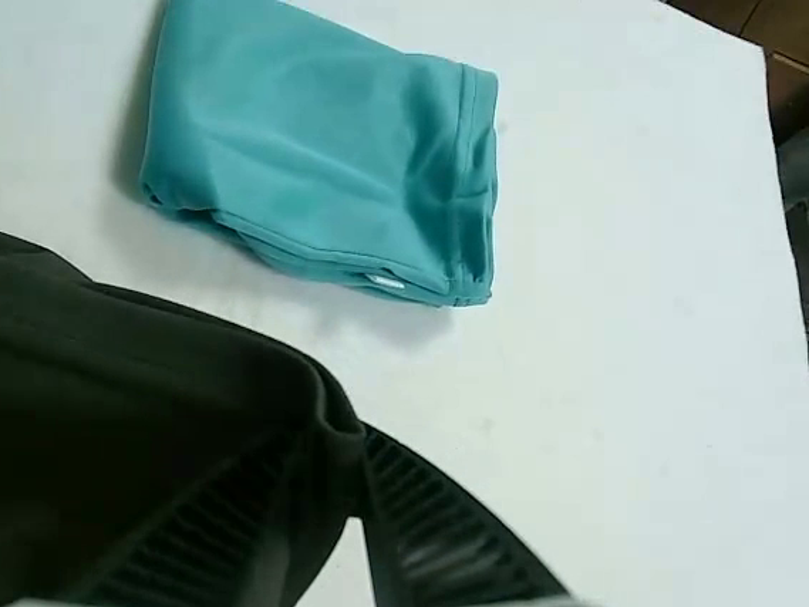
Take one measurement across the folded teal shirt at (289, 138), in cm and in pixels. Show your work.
Actual size ≈ 15.6 cm
Opposite edges: (148, 106), (497, 185)
Apparent size = √((497 - 148)² + (185 - 106)²) = 358 px
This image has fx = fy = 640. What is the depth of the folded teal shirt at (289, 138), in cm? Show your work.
Distance from the camera = focal length × actual size / apparent size = 640 × 15.6 / 358 = 27.9 cm
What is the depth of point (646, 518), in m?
0.34
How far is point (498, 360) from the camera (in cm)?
33.1
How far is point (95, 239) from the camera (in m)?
0.26
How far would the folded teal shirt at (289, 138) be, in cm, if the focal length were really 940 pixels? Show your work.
Distance from the camera = focal length × actual size / apparent size = 940 × 15.6 / 358 = 41.0 cm
